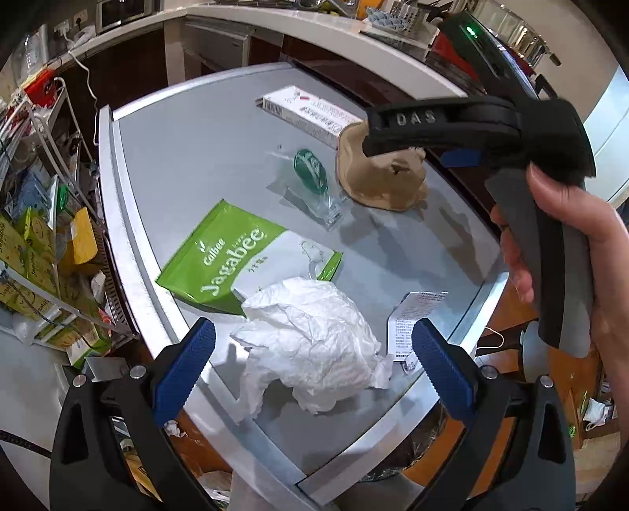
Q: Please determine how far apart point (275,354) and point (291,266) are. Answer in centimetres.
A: 7.1 centimetres
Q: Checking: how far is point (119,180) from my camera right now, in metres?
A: 0.192 metres
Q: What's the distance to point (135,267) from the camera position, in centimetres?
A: 14.6 centimetres
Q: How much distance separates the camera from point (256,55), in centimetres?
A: 43.5 centimetres
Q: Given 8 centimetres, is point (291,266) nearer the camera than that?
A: No
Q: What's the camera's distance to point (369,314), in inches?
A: 7.4 inches
